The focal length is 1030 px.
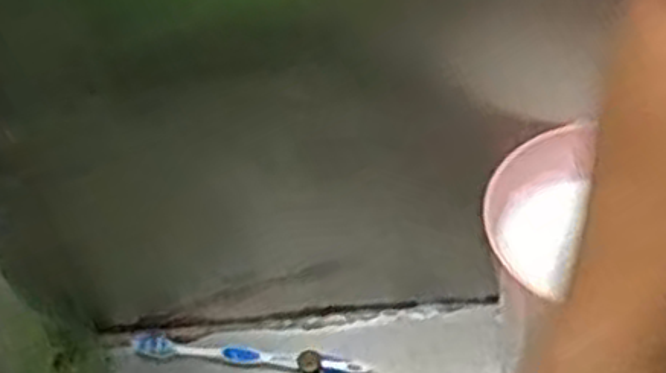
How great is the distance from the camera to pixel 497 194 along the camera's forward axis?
2.200 feet

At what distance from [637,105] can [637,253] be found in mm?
58

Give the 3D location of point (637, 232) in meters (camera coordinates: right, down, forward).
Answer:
(0.117, 0.018, 0.396)

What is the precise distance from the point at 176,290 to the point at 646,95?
52.4 cm

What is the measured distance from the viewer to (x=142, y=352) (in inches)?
32.10

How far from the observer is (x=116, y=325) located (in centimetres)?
82.8

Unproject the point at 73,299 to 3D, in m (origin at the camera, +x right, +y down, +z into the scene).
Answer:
(-0.200, 0.087, 0.796)

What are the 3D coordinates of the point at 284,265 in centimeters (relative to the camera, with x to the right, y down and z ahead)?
(-3.9, 6.4, 83.0)

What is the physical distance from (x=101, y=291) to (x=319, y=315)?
17.3cm

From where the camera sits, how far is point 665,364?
16.55 inches

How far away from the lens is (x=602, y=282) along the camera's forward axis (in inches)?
16.07

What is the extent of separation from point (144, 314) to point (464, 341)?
10.10 inches

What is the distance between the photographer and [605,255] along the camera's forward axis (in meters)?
0.406

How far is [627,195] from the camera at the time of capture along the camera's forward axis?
0.395 metres

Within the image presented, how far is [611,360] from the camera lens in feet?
1.365

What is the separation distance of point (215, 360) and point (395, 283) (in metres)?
0.154

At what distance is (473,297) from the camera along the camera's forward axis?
2.676 feet

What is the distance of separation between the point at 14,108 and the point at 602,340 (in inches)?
15.96
